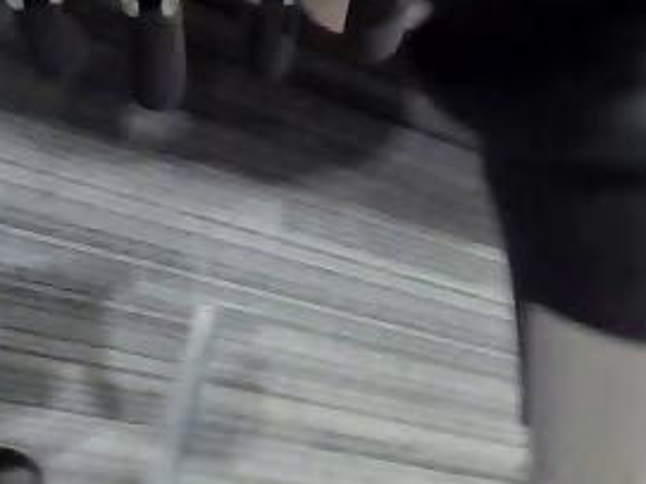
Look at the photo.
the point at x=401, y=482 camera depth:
74.7 centimetres
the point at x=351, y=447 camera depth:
71.2 centimetres
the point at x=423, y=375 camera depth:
75.2 centimetres
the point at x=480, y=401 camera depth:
79.5 centimetres
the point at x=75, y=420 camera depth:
57.2 centimetres
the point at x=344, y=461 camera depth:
70.8 centimetres
